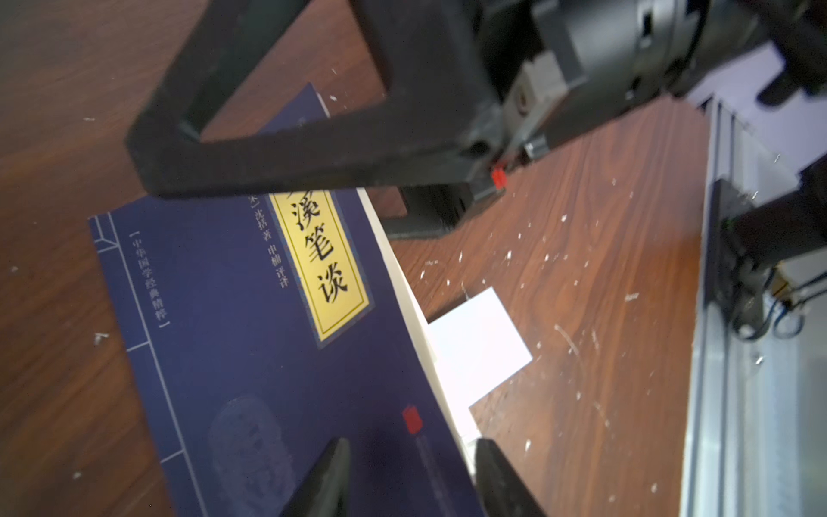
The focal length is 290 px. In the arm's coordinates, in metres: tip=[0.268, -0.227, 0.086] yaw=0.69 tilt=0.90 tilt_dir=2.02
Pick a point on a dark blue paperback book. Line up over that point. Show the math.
Dark blue paperback book: at (271, 350)
Where the gripper would land: (376, 426)
Gap right in the image ≈ -0.054 m
Gap up in the image ≈ 0.032 m
Image right, in the arm's axes = (cos(yaw), sin(yaw)) = (cos(0.69), sin(0.69)) = (0.771, 0.637)
Image up, in the arm's axes = (-sin(yaw), cos(yaw)) = (-0.637, 0.771)
Move = gap right × image right + gap up × image up = -0.054 × (0.771, 0.637) + 0.032 × (-0.637, 0.771) = (-0.062, -0.010) m
New position = tip + move = (0.268, -0.227) + (-0.062, -0.010) = (0.206, -0.237) m
Length of the move = √((-0.062)² + (-0.010)²) = 0.063 m
Already lined up (within 0.02 m)? 0.063 ≥ 0.02, so no
